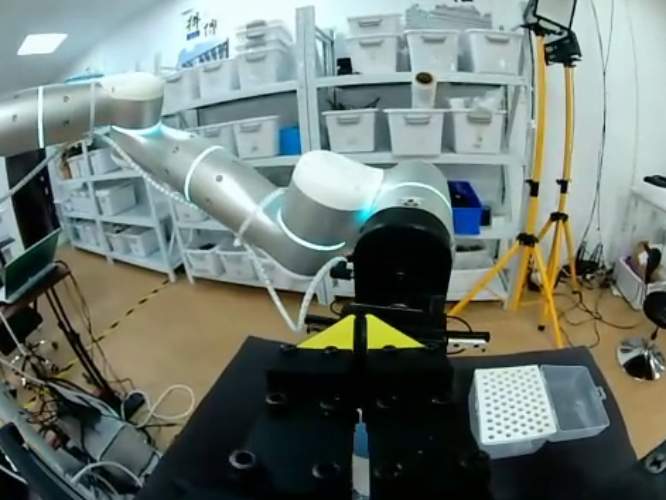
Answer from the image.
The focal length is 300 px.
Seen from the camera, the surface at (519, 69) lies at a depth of 1.09 m.
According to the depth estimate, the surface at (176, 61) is 2.03 m from the camera.
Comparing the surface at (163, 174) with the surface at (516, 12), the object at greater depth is the surface at (516, 12).
